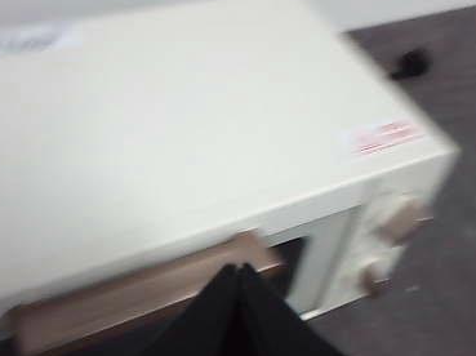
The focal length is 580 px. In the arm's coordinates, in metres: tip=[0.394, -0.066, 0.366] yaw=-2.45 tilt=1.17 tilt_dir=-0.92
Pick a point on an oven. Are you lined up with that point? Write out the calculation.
Oven: pixel (111, 139)
Where the gripper would land, going straight down: below the image
Offset right in the image ≈ -0.064 m
Offset up in the image ≈ 0.193 m
Image right, in the arm's axes = (cos(yaw), sin(yaw)) = (cos(-2.45), sin(-2.45)) = (-0.770, -0.638)
Image up, in the arm's axes = (-sin(yaw), cos(yaw)) = (0.638, -0.770)
Move = offset right × image right + offset up × image up = -0.064 × (-0.770, -0.638) + 0.193 × (0.638, -0.770) = (0.172, -0.108) m
Goal = tip + move = (0.394, -0.066) + (0.172, -0.108) = (0.566, -0.174) m
Length of the move = √(0.172² + (-0.108)²) = 0.203 m
Lined up (within 0.02 m)? 0.203 ≥ 0.02, so no
